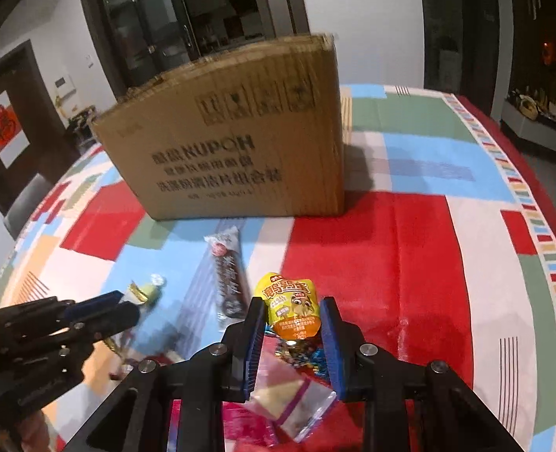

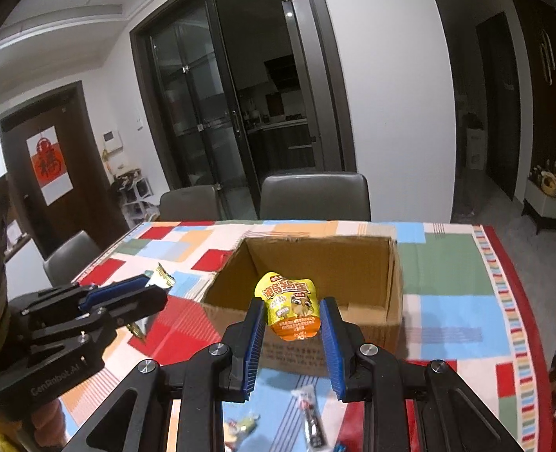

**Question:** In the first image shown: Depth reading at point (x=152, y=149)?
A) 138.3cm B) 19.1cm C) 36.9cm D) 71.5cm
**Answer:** B

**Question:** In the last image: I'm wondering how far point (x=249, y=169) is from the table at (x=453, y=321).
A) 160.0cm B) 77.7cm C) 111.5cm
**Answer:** A

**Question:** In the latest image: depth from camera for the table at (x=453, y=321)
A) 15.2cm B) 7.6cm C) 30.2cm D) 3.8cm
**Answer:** C

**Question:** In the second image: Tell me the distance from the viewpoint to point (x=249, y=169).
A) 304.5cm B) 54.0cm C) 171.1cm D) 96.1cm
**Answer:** C

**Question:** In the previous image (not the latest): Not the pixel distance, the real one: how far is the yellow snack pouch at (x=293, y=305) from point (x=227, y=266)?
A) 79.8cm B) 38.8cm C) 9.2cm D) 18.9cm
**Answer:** C

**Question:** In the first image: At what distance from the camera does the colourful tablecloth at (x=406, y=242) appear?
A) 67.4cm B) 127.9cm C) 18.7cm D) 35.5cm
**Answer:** C

